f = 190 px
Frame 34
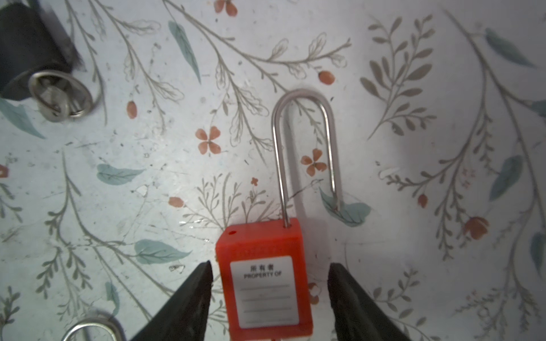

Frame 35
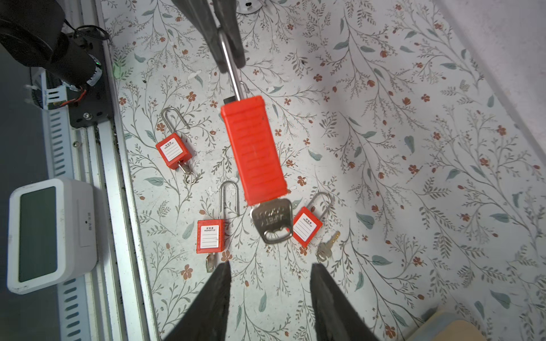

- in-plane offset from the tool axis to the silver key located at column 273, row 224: right by 0.1 in, up by 0.6 in
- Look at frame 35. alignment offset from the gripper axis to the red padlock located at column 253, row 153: left by 0.3 in, up by 2.1 in
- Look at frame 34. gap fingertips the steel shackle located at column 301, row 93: 3.3 in
